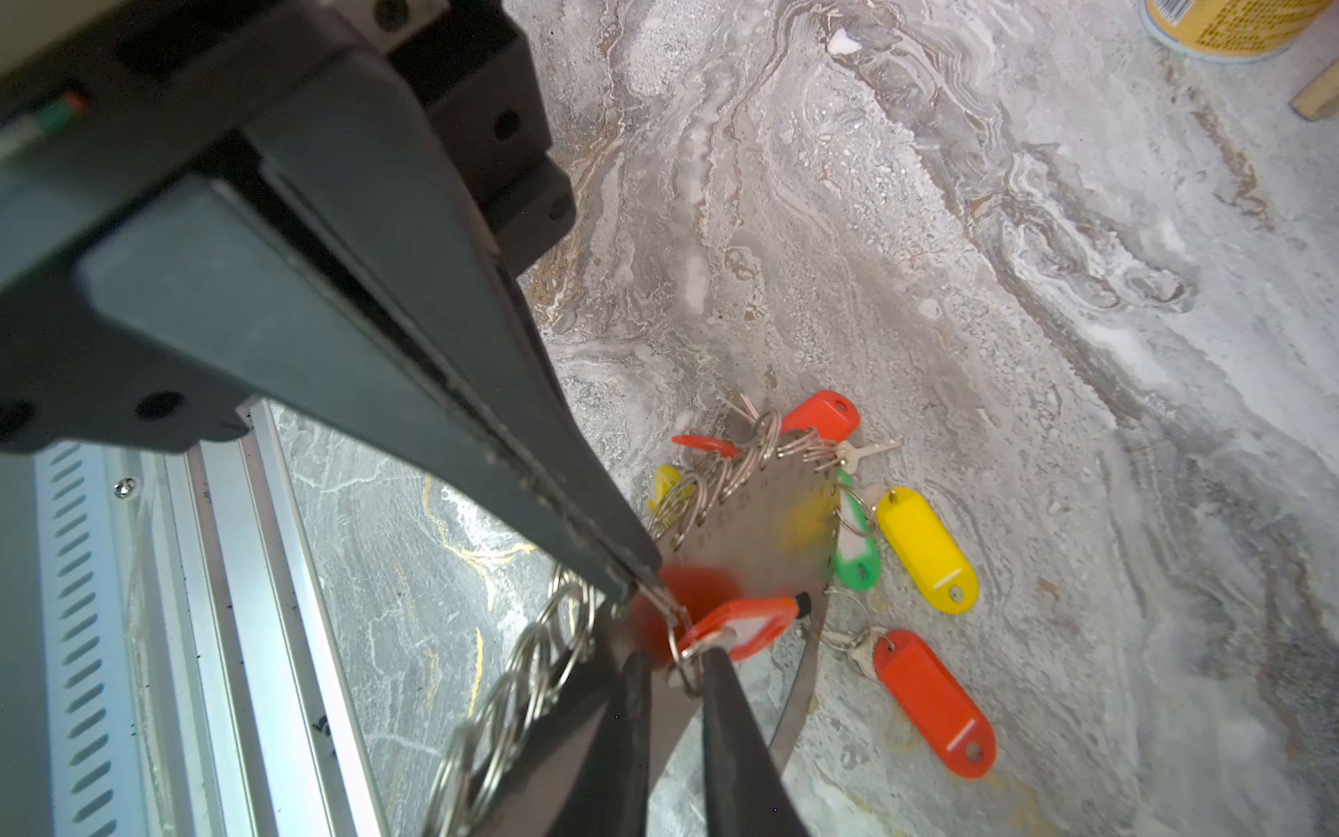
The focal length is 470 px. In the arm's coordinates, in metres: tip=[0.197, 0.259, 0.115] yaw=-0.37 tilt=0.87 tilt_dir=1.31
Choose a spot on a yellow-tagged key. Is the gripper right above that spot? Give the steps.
Yellow-tagged key: at (918, 536)
Going straight down, the gripper lands at: (669, 674)
Offset right in the image ≈ 0.087 m
Offset up in the image ≈ 0.037 m
Image right, in the arm's axes = (cos(yaw), sin(yaw)) = (cos(-0.37), sin(-0.37)) = (0.932, -0.362)
Image up, in the arm's axes = (-sin(yaw), cos(yaw)) = (0.362, 0.932)
Move = offset right · image right + offset up · image up = 0.087 · (0.932, -0.362) + 0.037 · (0.362, 0.932) = (0.094, 0.003) m
New position = tip + move = (0.197, 0.259) + (0.094, 0.003) = (0.291, 0.262) m
Length of the move = √(0.094² + 0.003²) = 0.094 m
Lined up (within 0.02 m)? 0.094 ≥ 0.02, so no
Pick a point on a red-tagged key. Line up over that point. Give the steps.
Red-tagged key: at (941, 710)
Going straight down, the gripper lands at: (669, 674)
Offset right in the image ≈ 0.086 m
Offset up in the image ≈ -0.019 m
Image right, in the arm's axes = (cos(yaw), sin(yaw)) = (cos(-0.37), sin(-0.37)) = (0.932, -0.362)
Image up, in the arm's axes = (-sin(yaw), cos(yaw)) = (0.362, 0.932)
Move = offset right · image right + offset up · image up = 0.086 · (0.932, -0.362) + (-0.019) · (0.362, 0.932) = (0.073, -0.049) m
New position = tip + move = (0.197, 0.259) + (0.073, -0.049) = (0.270, 0.210) m
Length of the move = √(0.073² + (-0.049)²) = 0.088 m
Lined up already (within 0.02 m)? 0.088 ≥ 0.02, so no
